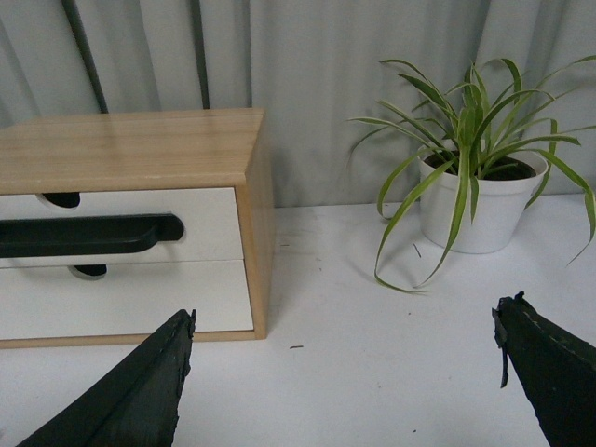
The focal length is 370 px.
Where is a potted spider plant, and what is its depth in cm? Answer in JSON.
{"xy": [485, 171], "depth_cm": 57.9}
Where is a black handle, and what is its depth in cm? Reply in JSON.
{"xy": [102, 235], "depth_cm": 32.7}
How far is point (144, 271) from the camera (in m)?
0.385
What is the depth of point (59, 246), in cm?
32.2
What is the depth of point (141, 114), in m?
0.560
